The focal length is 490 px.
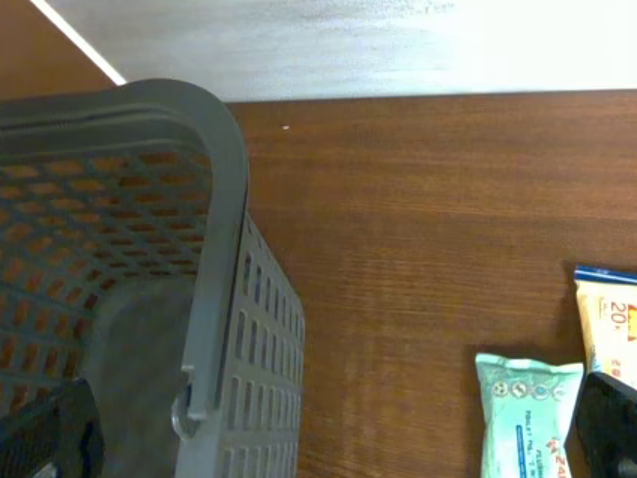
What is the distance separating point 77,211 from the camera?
39.2cm

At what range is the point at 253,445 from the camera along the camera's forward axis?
279 millimetres

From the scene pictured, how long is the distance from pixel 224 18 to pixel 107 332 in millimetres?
348

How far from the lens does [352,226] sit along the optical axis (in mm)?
524

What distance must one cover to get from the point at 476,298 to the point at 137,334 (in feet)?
1.126

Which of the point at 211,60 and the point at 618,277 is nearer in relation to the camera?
the point at 618,277

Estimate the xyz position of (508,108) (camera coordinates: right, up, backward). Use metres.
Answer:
(0.210, 0.143, -0.526)

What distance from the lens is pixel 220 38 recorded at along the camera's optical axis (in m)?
0.536

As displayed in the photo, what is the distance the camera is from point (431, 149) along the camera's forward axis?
1.749ft

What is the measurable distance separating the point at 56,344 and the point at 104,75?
1.128 feet

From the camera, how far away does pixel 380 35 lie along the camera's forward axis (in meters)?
0.493

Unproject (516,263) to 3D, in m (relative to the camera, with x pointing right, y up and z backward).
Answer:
(0.191, -0.024, -0.462)

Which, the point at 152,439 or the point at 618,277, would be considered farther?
the point at 152,439

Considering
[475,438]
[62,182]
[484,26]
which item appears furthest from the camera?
[484,26]

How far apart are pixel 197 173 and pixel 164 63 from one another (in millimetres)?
354

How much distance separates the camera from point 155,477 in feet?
1.478

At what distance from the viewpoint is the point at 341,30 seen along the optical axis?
0.495 meters

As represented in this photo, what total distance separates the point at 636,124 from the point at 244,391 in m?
0.471

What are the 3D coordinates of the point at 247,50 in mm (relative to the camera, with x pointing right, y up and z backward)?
(-79, 211, -546)

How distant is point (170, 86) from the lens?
263 millimetres

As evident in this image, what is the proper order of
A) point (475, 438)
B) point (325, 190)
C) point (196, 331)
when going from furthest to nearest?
1. point (325, 190)
2. point (475, 438)
3. point (196, 331)

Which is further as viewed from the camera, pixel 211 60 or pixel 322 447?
pixel 211 60

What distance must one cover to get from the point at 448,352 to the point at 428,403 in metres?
0.049
